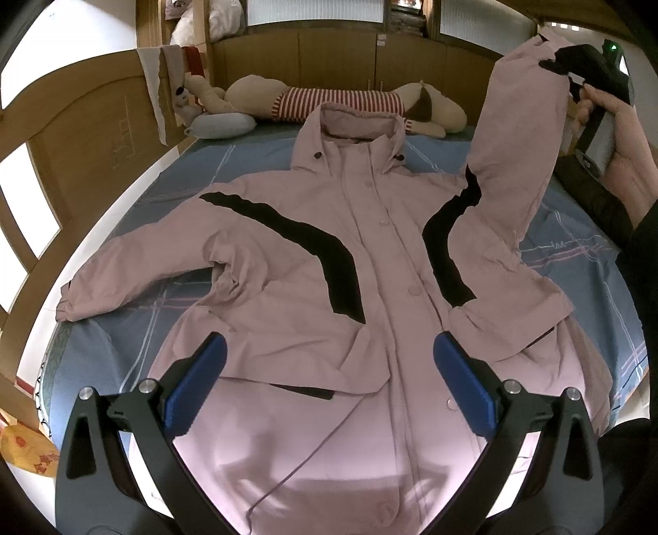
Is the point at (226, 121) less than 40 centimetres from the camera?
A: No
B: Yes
A: No
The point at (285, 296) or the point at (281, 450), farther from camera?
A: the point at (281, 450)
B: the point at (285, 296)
B: the point at (285, 296)
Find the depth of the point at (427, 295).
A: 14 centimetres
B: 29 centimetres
B: 29 centimetres
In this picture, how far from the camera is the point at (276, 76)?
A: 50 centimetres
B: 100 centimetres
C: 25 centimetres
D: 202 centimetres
B: 100 centimetres
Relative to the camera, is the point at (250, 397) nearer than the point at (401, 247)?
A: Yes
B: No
A: Yes
